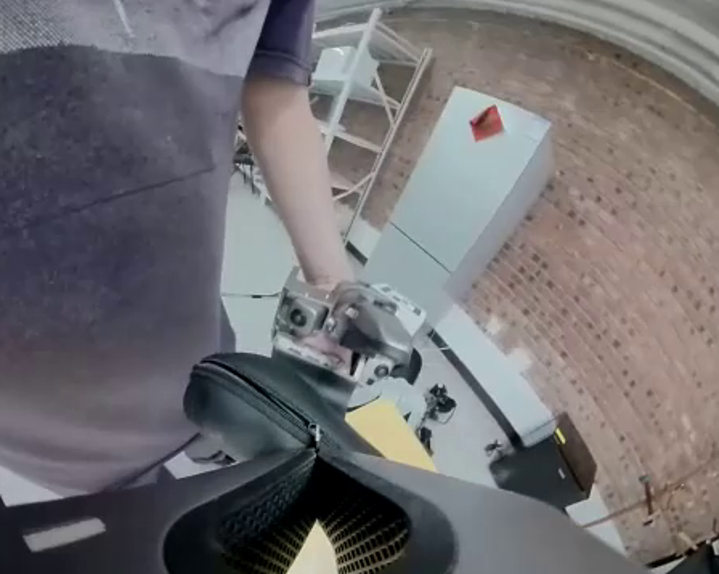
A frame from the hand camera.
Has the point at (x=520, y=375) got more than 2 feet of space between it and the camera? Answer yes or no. yes
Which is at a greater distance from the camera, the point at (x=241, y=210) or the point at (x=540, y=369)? the point at (x=241, y=210)
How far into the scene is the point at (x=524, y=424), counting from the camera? 4.7 feet
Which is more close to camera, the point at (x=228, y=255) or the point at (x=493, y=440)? the point at (x=493, y=440)
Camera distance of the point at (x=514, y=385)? 5.0 feet
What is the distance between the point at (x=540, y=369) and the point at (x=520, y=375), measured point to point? 0.5 feet
